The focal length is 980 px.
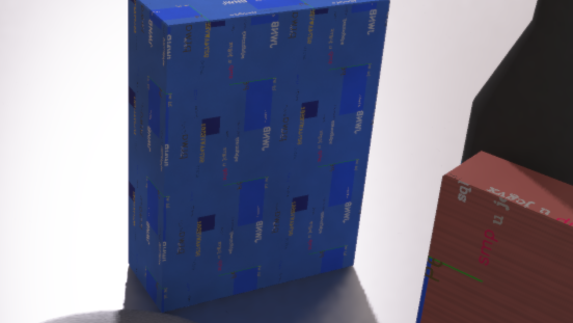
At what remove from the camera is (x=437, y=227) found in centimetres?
50.2

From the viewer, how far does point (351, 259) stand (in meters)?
0.726

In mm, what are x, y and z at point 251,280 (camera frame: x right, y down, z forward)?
(-24, 84, 686)

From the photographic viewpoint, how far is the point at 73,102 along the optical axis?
943 millimetres

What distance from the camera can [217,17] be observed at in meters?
0.582

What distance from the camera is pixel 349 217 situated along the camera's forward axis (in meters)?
0.705

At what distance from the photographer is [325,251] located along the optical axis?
27.92 inches

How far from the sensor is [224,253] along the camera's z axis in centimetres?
66.3

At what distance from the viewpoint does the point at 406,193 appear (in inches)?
32.88

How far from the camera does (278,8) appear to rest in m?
0.603
